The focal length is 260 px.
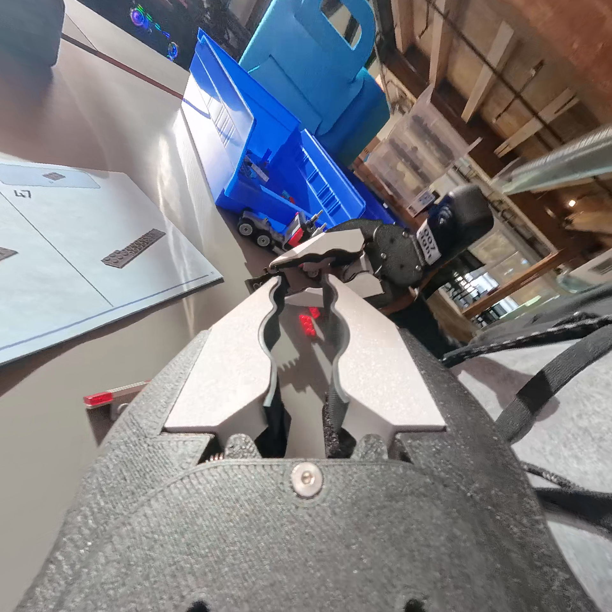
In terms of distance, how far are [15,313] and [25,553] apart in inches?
3.71

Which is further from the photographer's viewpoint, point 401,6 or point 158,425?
point 401,6

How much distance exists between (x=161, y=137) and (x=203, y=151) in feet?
0.16

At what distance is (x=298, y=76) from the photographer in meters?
0.58

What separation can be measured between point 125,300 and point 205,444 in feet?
0.45

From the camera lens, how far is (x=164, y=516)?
45 mm

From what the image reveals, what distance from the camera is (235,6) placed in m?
3.50

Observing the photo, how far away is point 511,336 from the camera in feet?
0.98

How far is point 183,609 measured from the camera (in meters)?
0.04

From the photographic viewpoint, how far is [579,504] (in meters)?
0.14

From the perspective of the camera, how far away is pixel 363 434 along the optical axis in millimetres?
70

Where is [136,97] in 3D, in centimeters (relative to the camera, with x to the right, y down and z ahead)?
(-22.3, -27.4, 33.7)

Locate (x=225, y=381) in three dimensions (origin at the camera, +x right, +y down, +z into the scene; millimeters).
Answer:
(-23, 22, 75)

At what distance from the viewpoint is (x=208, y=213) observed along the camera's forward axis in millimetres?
283

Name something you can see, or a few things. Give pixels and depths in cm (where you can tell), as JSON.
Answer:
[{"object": "partly built truck", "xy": [261, 228], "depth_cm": 30.7}, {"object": "table", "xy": [45, 440], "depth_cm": 10.2}, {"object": "black assembly", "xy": [257, 284]}, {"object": "red brick", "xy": [307, 322], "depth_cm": 27.6}]

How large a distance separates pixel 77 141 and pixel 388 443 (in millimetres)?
311

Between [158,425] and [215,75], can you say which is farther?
[215,75]
